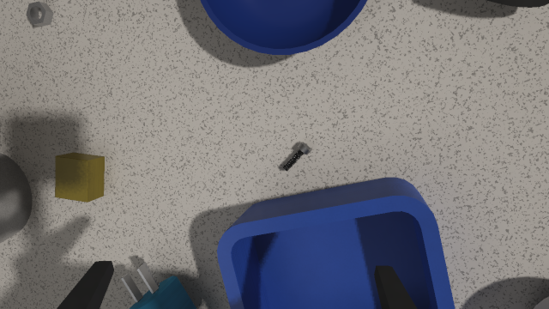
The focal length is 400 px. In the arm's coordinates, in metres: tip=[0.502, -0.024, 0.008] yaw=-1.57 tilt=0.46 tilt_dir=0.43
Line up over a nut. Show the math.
Nut: pixel (34, 14)
Spot straight below the gripper: (270, 228)
Error right in the image: about -0.162 m
Error up in the image: about 0.114 m
Image right, in the arm's axes = (cos(yaw), sin(yaw)) = (cos(-1.57), sin(-1.57)) = (0.001, -1.000)
Image up, in the arm's axes = (-sin(yaw), cos(yaw)) = (1.000, 0.001)
Move = error right * image right + error up * image up = -0.162 * (0.001, -1.000) + 0.114 * (1.000, 0.001) = (0.114, 0.162) m
Target = tip + move = (0.502, -0.024) + (0.114, 0.162) = (0.616, 0.138) m
Distance to move = sqrt(0.114^2 + 0.162^2) = 0.198 m
Lined up to begin with (within 0.02 m)? 0.198 >= 0.02, so no
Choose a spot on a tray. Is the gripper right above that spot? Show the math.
Tray: pixel (334, 249)
Spot straight below the gripper: (270, 228)
Error right in the image: about 0.031 m
Error up in the image: about -0.024 m
Image right, in the arm's axes = (cos(yaw), sin(yaw)) = (cos(-1.57), sin(-1.57)) = (0.001, -1.000)
Image up, in the arm's axes = (-sin(yaw), cos(yaw)) = (1.000, 0.001)
Move = error right * image right + error up * image up = 0.031 * (0.001, -1.000) + (-0.024) * (1.000, 0.001) = (-0.024, -0.031) m
Target = tip + move = (0.502, -0.024) + (-0.024, -0.031) = (0.478, -0.055) m
Distance to move = sqrt((-0.024)^2 + (-0.031)^2) = 0.039 m
Lined up (within 0.02 m)? 0.039 >= 0.02, so no
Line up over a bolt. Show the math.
Bolt: pixel (298, 155)
Spot straight below the gripper: (270, 228)
Error right in the image: about 0.008 m
Error up in the image: about 0.031 m
Image right, in the arm's axes = (cos(yaw), sin(yaw)) = (cos(-1.57), sin(-1.57)) = (0.001, -1.000)
Image up, in the arm's axes = (-sin(yaw), cos(yaw)) = (1.000, 0.001)
Move = error right * image right + error up * image up = 0.008 * (0.001, -1.000) + 0.031 * (1.000, 0.001) = (0.031, -0.008) m
Target = tip + move = (0.502, -0.024) + (0.031, -0.008) = (0.533, -0.032) m
Distance to move = sqrt(0.031^2 + (-0.008)^2) = 0.032 m
Lined up to begin with (within 0.02 m)? 0.032 >= 0.02, so no
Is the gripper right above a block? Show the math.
Block: pixel (79, 177)
Spot straight below the gripper: (270, 228)
Error right in the image: about -0.126 m
Error up in the image: about 0.014 m
Image right, in the arm's axes = (cos(yaw), sin(yaw)) = (cos(-1.57), sin(-1.57)) = (0.001, -1.000)
Image up, in the arm's axes = (-sin(yaw), cos(yaw)) = (1.000, 0.001)
Move = error right * image right + error up * image up = -0.126 * (0.001, -1.000) + 0.014 * (1.000, 0.001) = (0.014, 0.126) m
Target = tip + move = (0.502, -0.024) + (0.014, 0.126) = (0.516, 0.102) m
Distance to move = sqrt(0.014^2 + 0.126^2) = 0.127 m
Lined up (within 0.02 m)? 0.127 >= 0.02, so no
